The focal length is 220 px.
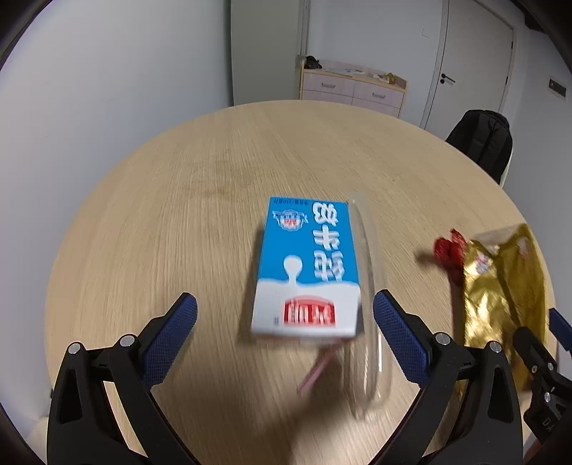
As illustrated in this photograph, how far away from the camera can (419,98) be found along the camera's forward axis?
1490 millimetres

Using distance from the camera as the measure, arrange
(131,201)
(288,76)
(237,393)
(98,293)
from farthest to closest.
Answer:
(288,76), (131,201), (98,293), (237,393)

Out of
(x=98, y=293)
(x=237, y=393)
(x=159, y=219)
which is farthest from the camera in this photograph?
(x=159, y=219)

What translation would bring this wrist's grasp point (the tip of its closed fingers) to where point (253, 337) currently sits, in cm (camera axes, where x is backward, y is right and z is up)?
(-1.2, -2.1, -3.8)

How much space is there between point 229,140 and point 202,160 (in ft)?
0.232

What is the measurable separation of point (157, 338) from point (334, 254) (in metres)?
0.114

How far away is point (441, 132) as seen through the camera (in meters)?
1.562

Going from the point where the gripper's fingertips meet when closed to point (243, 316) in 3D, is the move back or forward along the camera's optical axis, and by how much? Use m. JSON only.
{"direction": "forward", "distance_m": 0.023}

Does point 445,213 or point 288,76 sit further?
point 288,76

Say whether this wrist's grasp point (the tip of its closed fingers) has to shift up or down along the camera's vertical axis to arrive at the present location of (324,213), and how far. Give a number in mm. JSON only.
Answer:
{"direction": "up", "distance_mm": 52}

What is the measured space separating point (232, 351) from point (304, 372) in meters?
0.052

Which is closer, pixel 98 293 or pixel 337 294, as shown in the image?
pixel 337 294

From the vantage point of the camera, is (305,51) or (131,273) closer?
(131,273)

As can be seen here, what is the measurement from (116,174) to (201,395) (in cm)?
36.1

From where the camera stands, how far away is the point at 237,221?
0.708ft

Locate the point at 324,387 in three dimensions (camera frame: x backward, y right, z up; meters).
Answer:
(-0.119, 0.027, -0.101)

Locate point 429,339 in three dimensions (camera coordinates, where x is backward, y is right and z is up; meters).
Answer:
(-0.066, 0.058, -0.041)

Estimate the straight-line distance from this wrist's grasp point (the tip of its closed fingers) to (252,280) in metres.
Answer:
0.050

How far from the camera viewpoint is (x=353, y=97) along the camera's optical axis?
4.324 feet

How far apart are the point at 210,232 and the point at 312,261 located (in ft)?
0.374

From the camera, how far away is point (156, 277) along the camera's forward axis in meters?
0.171

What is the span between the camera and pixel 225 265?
0.183m

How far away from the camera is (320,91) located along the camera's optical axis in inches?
52.71

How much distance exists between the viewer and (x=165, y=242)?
0.196 metres

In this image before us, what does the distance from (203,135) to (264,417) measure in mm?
417

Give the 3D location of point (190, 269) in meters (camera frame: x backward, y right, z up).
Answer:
(-0.178, -0.081, -0.030)

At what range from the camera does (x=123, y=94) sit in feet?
1.492
